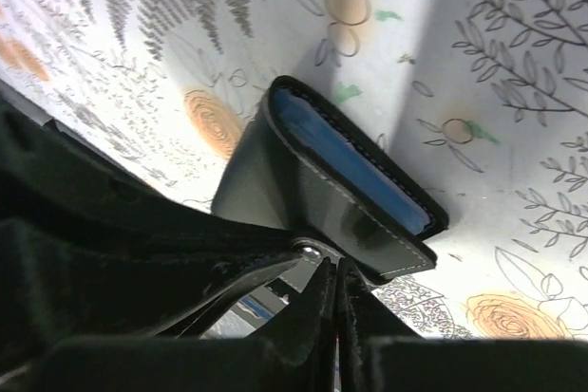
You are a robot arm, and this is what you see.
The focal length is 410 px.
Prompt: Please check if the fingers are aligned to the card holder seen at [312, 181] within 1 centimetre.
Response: No.

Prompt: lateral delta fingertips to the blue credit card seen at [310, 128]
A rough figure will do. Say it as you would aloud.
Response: One centimetre left.

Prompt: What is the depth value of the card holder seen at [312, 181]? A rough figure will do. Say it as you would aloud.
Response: Thirteen centimetres.

